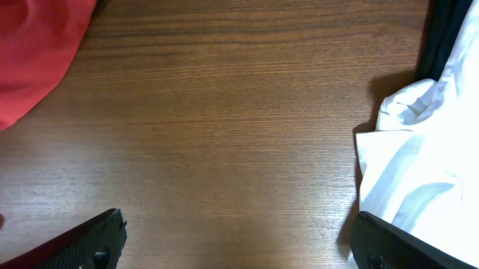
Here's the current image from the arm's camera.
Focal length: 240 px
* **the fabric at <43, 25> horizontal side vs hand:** Left
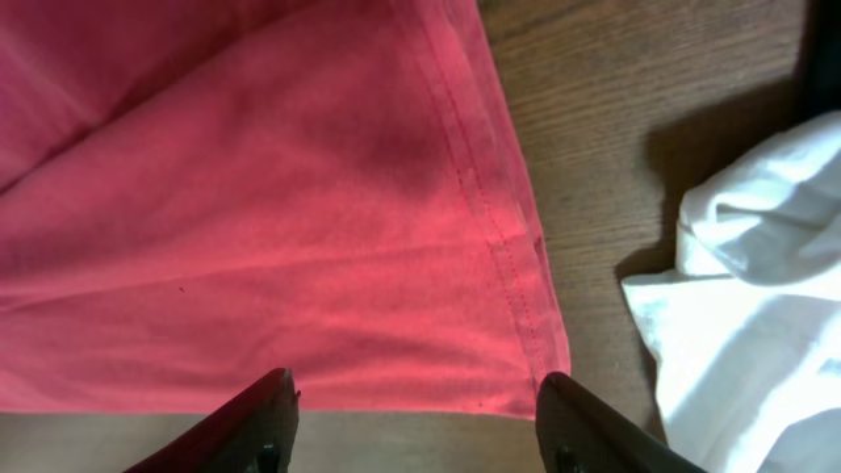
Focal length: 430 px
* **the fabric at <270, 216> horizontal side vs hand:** Left
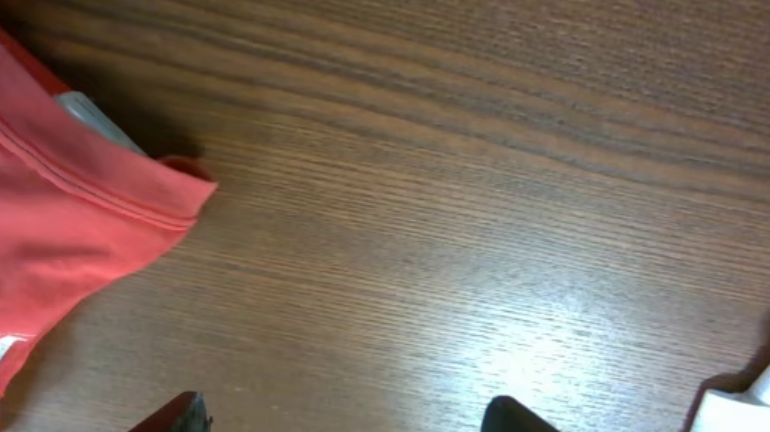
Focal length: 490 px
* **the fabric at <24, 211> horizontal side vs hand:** Left
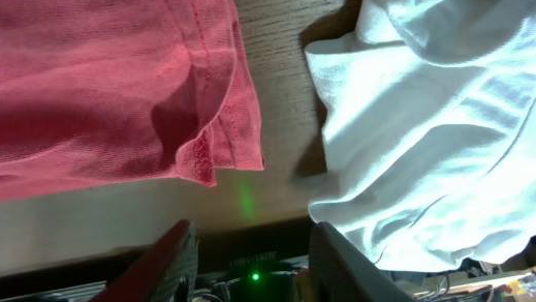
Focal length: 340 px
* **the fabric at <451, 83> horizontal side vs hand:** Right
